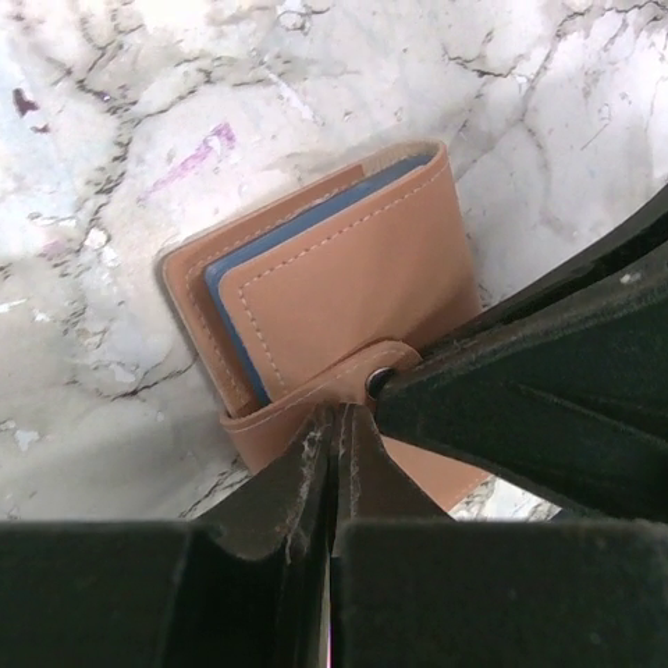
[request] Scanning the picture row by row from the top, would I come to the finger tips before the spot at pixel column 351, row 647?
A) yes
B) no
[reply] A
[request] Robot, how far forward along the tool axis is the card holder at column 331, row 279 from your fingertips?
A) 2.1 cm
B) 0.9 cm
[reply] A
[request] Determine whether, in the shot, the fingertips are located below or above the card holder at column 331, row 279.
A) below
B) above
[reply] A
